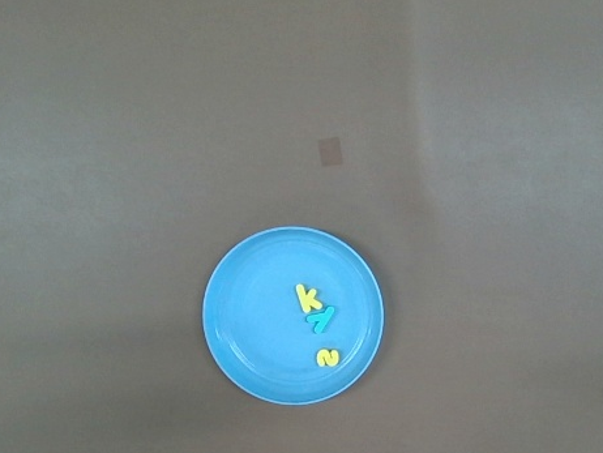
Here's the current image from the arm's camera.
The spot occupied by the blue plate @ (290, 355) is where the yellow letter @ (328, 357) needs to end up; what move in the camera's left/right, up/down and forward/back directions gets it there? [inches] Count left and down and forward as positive. [+1.7, +0.0, +0.2]
Considering only width, is the blue plate @ (290, 355) narrow enough to pass between fingers opened to 3 inches? Reply YES or NO. NO
